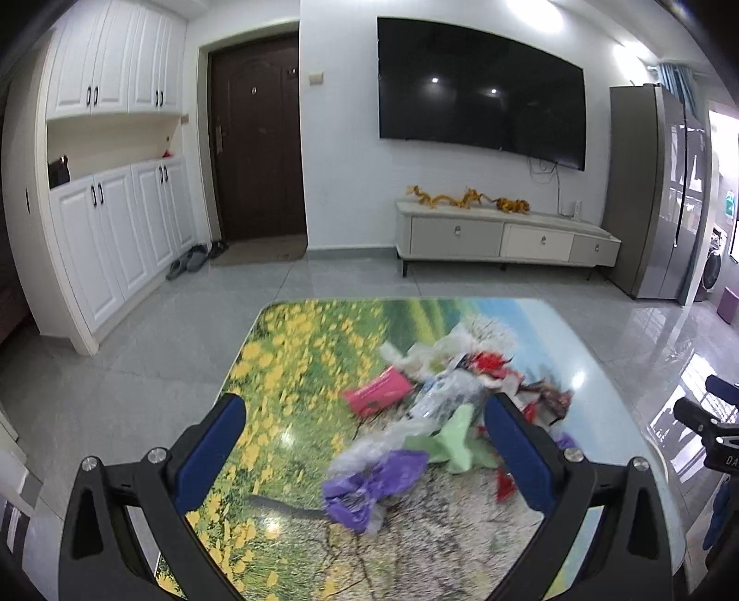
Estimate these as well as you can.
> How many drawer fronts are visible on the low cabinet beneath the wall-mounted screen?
Three drawer fronts
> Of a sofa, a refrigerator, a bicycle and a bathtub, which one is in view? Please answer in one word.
Refrigerator
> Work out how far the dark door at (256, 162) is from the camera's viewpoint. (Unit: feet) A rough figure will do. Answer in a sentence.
The camera's distance to the dark door at (256, 162) comes out to 7 feet.
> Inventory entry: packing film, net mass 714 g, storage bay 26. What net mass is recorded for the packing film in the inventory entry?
The recorded net mass of the packing film is 714 g.
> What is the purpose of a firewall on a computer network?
A firewall monitors network traffic and blocks connections that its security rules do not permit.
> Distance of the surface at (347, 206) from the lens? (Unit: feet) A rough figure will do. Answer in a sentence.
The distance between the lens and the surface at (347, 206) is 6 feet.
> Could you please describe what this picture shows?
The picture shows a living room in which a table with a printed floral surface holds a pile of crumpled wrappers and bags, with gripper jaws in the foreground and a screen, a door and cabinets in the background.
